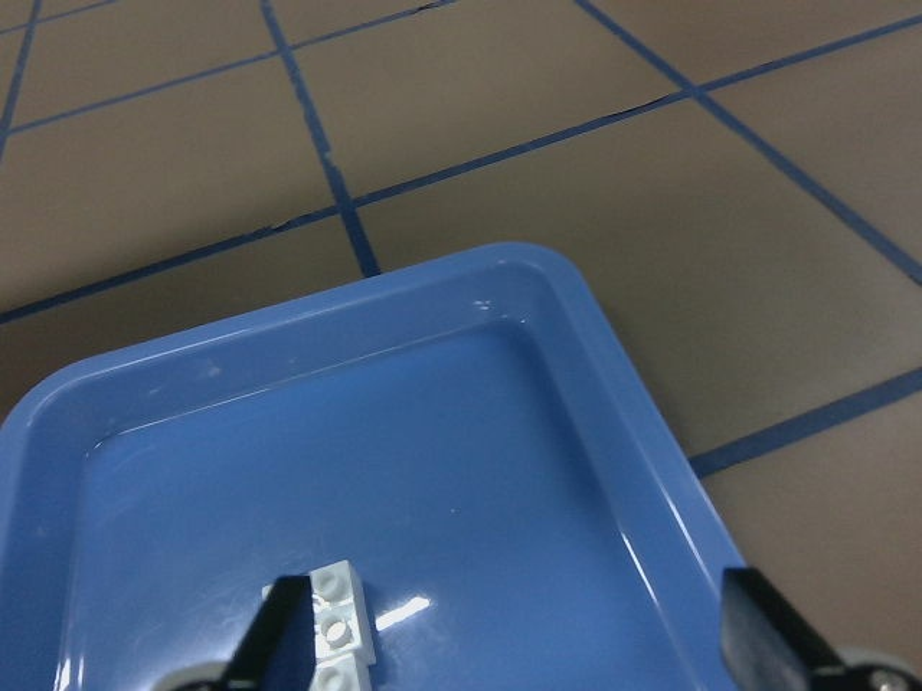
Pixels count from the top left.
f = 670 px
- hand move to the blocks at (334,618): Left by 0.057 m / down by 0.045 m / forward by 0.069 m
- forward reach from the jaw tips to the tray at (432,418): 0.142 m
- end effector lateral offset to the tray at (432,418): Left by 0.026 m
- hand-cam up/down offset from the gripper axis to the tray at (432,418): Up by 0.009 m
